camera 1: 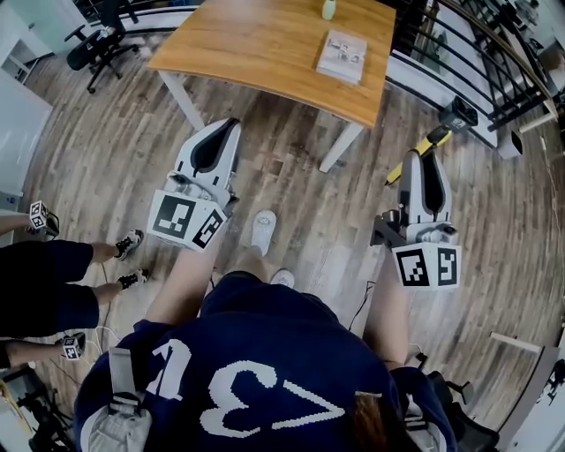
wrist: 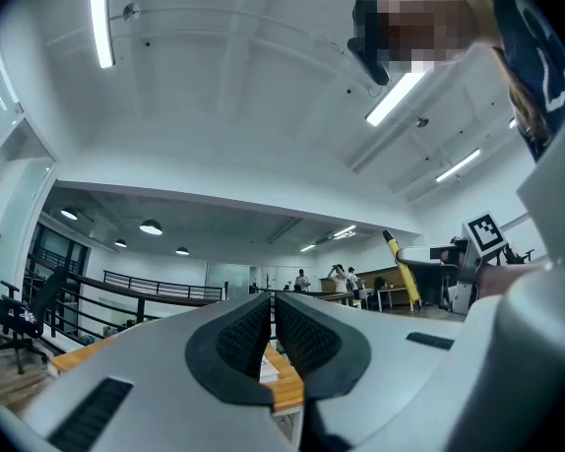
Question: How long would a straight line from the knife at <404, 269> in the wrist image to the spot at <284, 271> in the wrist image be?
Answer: 7.46 metres

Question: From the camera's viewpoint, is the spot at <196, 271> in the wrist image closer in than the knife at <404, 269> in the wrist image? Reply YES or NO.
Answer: NO

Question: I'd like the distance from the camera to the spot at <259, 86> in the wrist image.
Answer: 1.79 metres

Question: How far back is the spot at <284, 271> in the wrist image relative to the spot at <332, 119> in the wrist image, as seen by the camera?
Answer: 4.98 metres

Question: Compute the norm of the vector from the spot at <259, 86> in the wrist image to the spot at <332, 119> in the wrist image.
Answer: 1.41 metres

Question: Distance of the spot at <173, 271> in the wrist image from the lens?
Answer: 5.99 metres

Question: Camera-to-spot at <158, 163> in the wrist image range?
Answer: 1.52 metres

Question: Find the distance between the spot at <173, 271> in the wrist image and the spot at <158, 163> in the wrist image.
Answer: 6.50 metres

